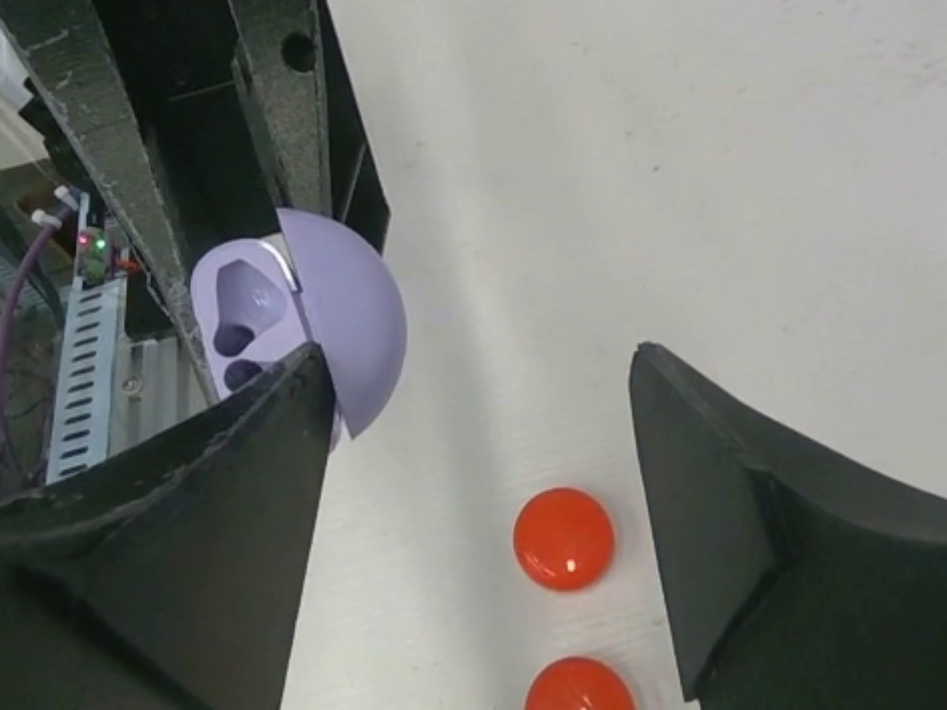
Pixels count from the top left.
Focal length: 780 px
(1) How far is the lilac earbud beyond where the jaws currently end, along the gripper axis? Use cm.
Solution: 1.4
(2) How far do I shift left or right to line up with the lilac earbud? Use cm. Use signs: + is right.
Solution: -4.5
